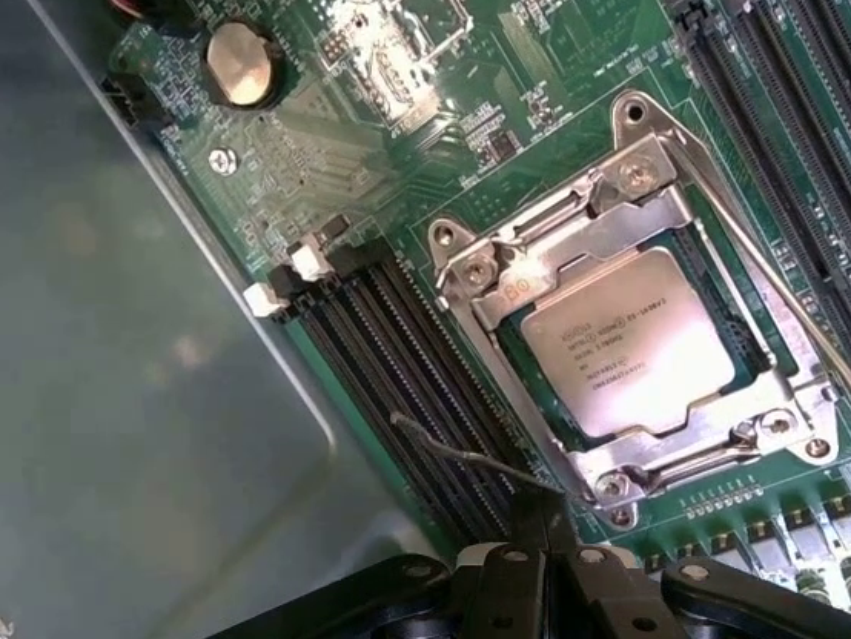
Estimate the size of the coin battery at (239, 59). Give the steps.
True span ≈ 2.0 cm
Edge pixels: (239, 22), (239, 106)
Span in the image = 106 - 22 = 84 px
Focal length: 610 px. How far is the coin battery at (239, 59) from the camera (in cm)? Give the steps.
Depth = focal length * true span / span in the image = 610 * 2.0 / 84 = 14.5 cm
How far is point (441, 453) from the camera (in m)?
0.18
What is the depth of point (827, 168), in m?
0.13
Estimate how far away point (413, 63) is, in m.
0.15
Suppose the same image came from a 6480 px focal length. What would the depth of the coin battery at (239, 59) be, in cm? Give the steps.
Depth = focal length * true span / span in the image = 6480 * 2.0 / 84 = 154.3 cm
